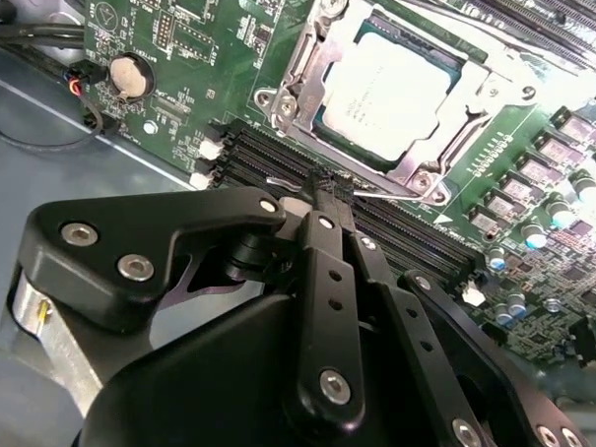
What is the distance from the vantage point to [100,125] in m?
0.201

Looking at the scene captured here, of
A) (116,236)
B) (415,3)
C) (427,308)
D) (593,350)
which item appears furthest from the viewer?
(593,350)

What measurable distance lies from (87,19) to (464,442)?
223mm

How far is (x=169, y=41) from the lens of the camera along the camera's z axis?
18.0cm

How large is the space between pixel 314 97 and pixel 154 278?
120 millimetres

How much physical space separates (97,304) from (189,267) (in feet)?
0.098

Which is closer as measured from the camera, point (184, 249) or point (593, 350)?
point (184, 249)

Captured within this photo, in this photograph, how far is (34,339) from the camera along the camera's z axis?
75mm

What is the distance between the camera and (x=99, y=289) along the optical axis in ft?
0.213

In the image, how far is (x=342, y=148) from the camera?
17.8 cm

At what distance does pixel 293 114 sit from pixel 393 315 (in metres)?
0.114

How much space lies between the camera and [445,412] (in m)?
0.067

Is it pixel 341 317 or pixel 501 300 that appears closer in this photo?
pixel 341 317

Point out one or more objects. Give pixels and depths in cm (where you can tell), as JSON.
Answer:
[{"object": "thin wire locking lever", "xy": [387, 196]}, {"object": "cpu cover", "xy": [309, 56], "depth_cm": 16.0}, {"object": "coin battery", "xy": [130, 76], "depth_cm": 18.9}]

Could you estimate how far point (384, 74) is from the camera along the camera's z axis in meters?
0.153

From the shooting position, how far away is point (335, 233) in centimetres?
11.7

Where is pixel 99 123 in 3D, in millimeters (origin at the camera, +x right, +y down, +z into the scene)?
(-103, -52, 200)

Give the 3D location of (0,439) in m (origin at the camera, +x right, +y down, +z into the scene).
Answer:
(-0.083, 0.060, 0.107)
